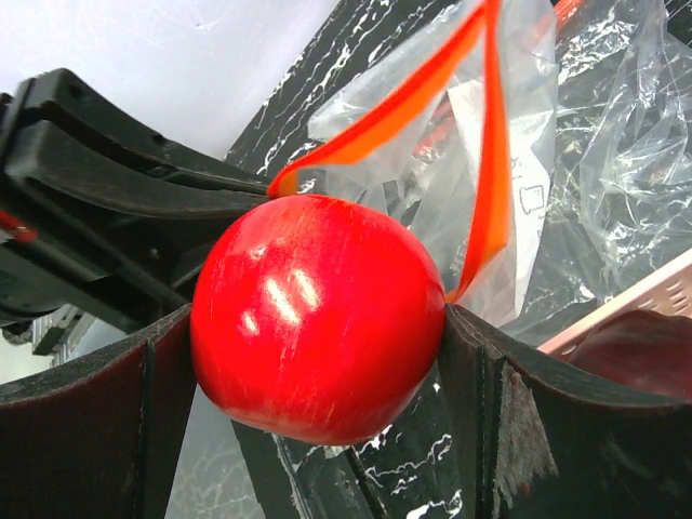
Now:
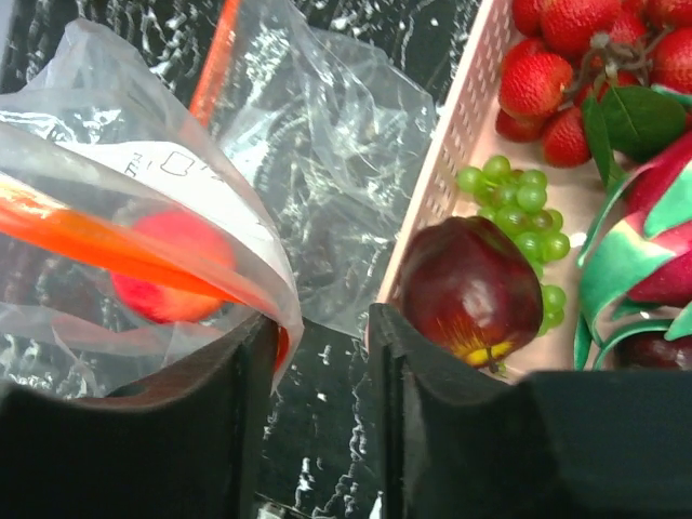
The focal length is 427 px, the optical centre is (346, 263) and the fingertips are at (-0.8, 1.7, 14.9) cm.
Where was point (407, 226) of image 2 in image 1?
[626, 296]
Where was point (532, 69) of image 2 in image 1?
out of view
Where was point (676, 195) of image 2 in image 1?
out of view
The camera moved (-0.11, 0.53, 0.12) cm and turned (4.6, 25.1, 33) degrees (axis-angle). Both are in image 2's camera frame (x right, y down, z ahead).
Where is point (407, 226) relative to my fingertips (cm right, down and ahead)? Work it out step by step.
Match in image 1: (626, 296)
Lens distortion: small, but there's too little parallax to triangulate reliably
Estimated depth ≈ 25.0 cm
Right of the camera = (x - centre x) × depth / focal length = (407 - 346) × 25.0 / 427 = 3.6 cm
Down from the camera = (y - centre y) × depth / focal length = (226 - 263) × 25.0 / 427 = -2.2 cm
From the fingertips = (right, down, depth) - fingertips = (3.6, -2.2, 25.0) - (-0.8, 1.7, 14.9) = (4.4, -3.9, 10.1) cm
Is that point where the fingertips would close? no
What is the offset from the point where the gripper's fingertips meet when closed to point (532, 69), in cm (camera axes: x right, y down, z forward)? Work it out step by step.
Match in image 1: out of view, so can't triangulate
Estimated depth ≈ 23.3 cm
Right of the camera ≈ 10.3 cm
Down from the camera ≈ -10.7 cm
From the fingertips = (right, down, depth) - fingertips = (10.3, -10.7, 23.3) - (-0.8, 1.7, 14.9) = (11.1, -12.4, 8.4) cm
Is that point where the fingertips would close? no
